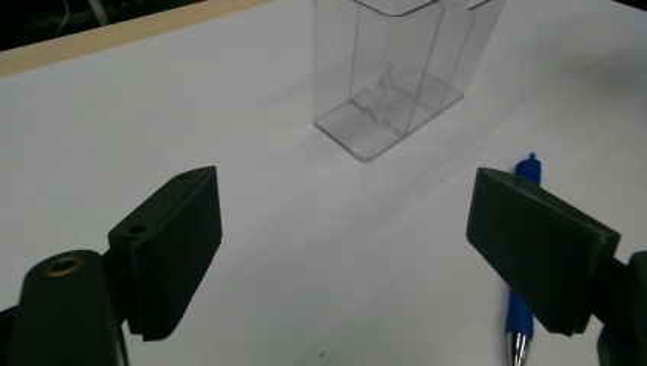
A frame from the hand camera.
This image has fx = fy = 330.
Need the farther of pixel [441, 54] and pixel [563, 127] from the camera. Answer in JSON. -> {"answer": "pixel [563, 127]"}
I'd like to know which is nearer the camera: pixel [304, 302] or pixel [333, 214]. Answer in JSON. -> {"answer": "pixel [304, 302]"}
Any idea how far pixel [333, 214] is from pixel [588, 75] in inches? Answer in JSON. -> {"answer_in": 11.6}
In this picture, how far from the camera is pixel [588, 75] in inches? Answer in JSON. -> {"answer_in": 12.3}
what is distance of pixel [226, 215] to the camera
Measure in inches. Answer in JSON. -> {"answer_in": 7.9}
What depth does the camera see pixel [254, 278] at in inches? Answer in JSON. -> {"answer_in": 7.0}
